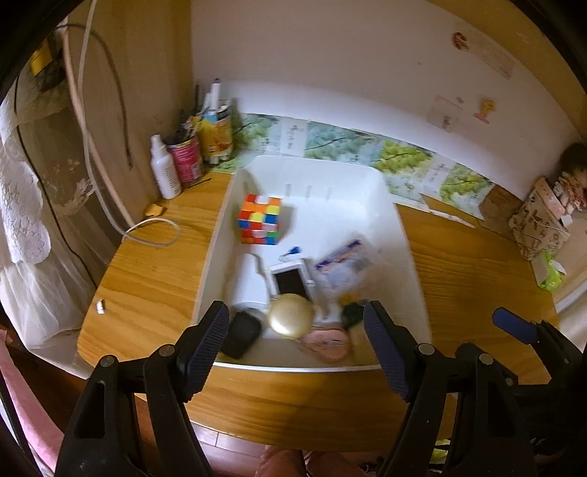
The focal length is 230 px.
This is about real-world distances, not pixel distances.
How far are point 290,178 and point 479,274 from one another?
448mm

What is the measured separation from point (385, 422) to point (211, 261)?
0.302 m

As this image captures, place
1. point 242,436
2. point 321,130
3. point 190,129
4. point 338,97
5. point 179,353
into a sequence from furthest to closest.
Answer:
point 321,130
point 338,97
point 190,129
point 242,436
point 179,353

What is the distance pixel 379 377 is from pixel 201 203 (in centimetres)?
41.9

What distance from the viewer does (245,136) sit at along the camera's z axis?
0.496 meters

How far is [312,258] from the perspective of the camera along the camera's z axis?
35.1 centimetres

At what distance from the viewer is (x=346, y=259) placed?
29.5 cm

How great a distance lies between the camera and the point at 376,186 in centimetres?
36.9

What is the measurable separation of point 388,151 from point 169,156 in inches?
18.28

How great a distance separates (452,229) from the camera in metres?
0.430

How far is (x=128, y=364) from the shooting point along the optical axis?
6.2 centimetres

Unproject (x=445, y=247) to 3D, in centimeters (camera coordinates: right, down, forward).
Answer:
(31.5, 0.5, 39.5)

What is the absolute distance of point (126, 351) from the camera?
22.9 cm

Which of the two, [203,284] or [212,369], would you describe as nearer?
[203,284]

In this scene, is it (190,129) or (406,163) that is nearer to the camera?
(190,129)

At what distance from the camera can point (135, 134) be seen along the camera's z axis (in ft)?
0.923

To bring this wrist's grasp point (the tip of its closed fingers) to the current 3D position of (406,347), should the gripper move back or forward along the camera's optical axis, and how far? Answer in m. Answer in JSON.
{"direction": "back", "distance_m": 0.055}

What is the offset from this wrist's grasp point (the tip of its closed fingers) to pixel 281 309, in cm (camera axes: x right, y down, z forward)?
(-1.5, 4.1, 13.0)

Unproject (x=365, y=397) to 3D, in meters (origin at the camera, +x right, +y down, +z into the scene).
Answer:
(0.092, 0.196, 0.233)

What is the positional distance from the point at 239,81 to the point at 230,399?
0.564m

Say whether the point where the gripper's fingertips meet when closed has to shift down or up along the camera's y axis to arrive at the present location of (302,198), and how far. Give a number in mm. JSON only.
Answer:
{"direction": "up", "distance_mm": 124}

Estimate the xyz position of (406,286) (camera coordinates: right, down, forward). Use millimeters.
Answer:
(142, 52, 259)

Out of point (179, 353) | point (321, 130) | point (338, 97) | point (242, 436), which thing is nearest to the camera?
point (179, 353)

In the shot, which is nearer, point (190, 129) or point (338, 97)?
point (190, 129)

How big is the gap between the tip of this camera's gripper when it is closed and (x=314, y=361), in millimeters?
171

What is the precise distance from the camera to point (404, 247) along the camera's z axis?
271 millimetres

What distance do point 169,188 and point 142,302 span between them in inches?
8.92
